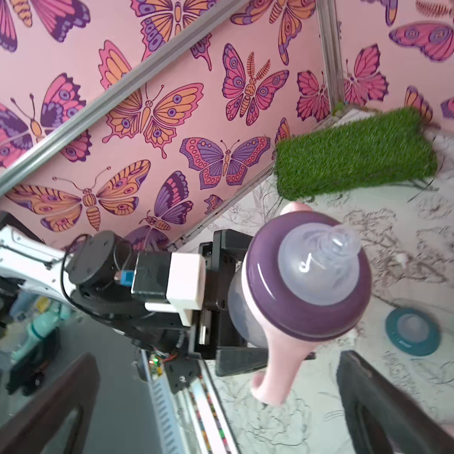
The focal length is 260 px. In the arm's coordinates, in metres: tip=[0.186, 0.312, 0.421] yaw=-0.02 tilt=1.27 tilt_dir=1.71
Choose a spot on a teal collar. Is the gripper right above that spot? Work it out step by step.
Teal collar: at (411, 331)
Spot straight below the gripper: below the image
Offset right in the image ≈ 0.137 m
Offset up in the image ≈ 0.130 m
Image right, in the arm's axes = (cos(yaw), sin(yaw)) = (cos(-0.02), sin(-0.02)) = (1.000, -0.020)
Image up, in the arm's axes = (-sin(yaw), cos(yaw)) = (0.020, 1.000)
Move = offset right * image right + offset up * image up = 0.137 * (1.000, -0.020) + 0.130 * (0.020, 1.000) = (0.140, 0.127) m
Target = tip + move = (0.186, 0.312) + (0.140, 0.127) = (0.326, 0.439) m
Distance to move = sqrt(0.140^2 + 0.127^2) = 0.189 m
Lined up (within 0.02 m)? 0.189 >= 0.02, so no
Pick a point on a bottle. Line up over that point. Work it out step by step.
Bottle: at (307, 282)
Spot straight below the gripper: below the image
Offset right in the image ≈ 0.036 m
Offset up in the image ≈ 0.035 m
Image right, in the arm's axes = (cos(yaw), sin(yaw)) = (cos(-0.02), sin(-0.02)) = (1.000, -0.020)
Image up, in the arm's axes = (-sin(yaw), cos(yaw)) = (0.020, 1.000)
Move = offset right * image right + offset up * image up = 0.036 * (1.000, -0.020) + 0.035 * (0.020, 1.000) = (0.037, 0.034) m
Target = tip + move = (0.186, 0.312) + (0.037, 0.034) = (0.223, 0.346) m
Distance to move = sqrt(0.037^2 + 0.034^2) = 0.050 m
Lined up before moving (within 0.02 m)? 0.050 >= 0.02, so no
